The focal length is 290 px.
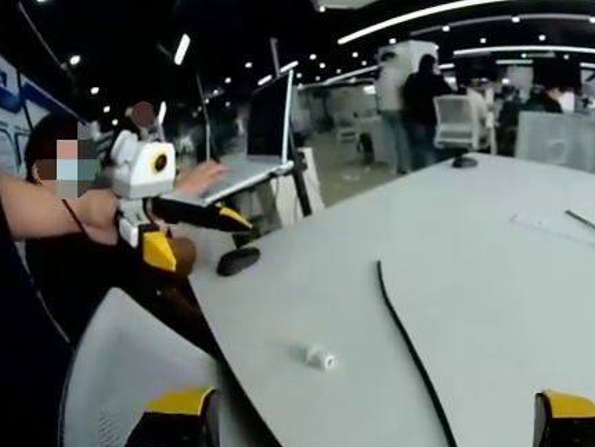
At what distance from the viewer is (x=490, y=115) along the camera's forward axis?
105.55 inches

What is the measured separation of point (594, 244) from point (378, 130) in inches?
162.71

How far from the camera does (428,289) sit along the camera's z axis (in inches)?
15.06

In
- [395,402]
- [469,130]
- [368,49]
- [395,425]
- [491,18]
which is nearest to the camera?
[395,425]

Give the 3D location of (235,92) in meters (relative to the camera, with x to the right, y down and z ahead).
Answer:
(-1.050, -2.047, 4.232)

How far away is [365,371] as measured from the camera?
0.29 metres

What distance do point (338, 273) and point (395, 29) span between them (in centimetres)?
549.7

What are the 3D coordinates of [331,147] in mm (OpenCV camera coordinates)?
(543, -1312, 4913)

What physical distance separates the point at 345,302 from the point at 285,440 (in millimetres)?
224

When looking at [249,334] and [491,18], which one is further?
[491,18]

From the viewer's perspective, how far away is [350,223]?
676 millimetres

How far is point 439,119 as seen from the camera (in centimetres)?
271.7

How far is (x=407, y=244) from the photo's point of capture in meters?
0.52

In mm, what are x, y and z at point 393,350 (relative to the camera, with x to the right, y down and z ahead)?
(107, 147, 302)

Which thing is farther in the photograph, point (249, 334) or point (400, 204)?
point (400, 204)

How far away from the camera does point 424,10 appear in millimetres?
3363

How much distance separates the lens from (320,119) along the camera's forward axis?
201.41 inches

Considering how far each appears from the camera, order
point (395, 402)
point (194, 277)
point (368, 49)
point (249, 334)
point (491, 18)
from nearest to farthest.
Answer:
1. point (395, 402)
2. point (249, 334)
3. point (194, 277)
4. point (491, 18)
5. point (368, 49)

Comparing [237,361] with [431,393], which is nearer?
[431,393]

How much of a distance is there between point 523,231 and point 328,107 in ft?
16.78

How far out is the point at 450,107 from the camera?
2.55 m

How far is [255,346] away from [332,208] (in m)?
0.51

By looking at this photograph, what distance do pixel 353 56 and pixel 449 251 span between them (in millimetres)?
5448
